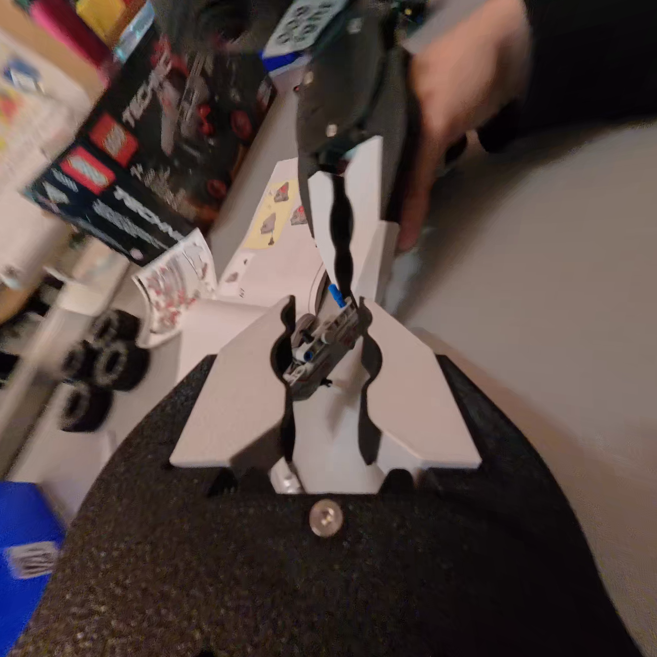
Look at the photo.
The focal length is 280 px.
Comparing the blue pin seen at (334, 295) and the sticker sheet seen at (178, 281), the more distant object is the sticker sheet.
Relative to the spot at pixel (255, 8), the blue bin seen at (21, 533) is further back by 13.3 cm.
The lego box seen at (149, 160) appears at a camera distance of 28.5 cm.
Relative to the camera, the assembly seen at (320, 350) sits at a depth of 16.1 cm.
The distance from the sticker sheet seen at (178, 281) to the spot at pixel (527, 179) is 36.1 cm.
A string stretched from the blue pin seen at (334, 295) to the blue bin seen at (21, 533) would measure 35.4 cm.
